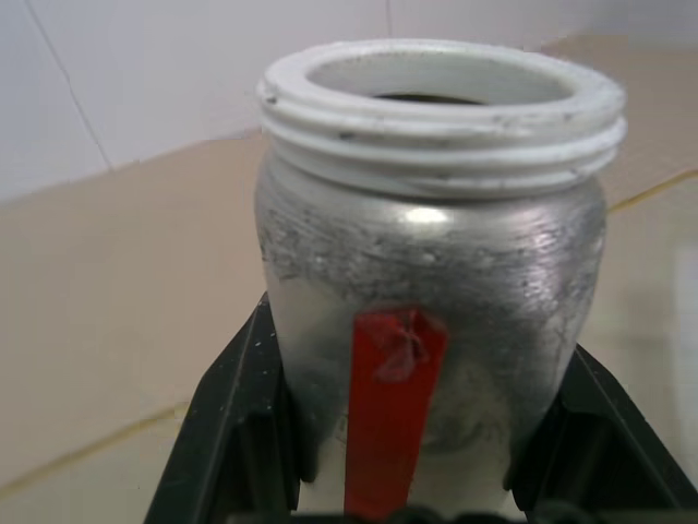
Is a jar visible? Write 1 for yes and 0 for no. 1
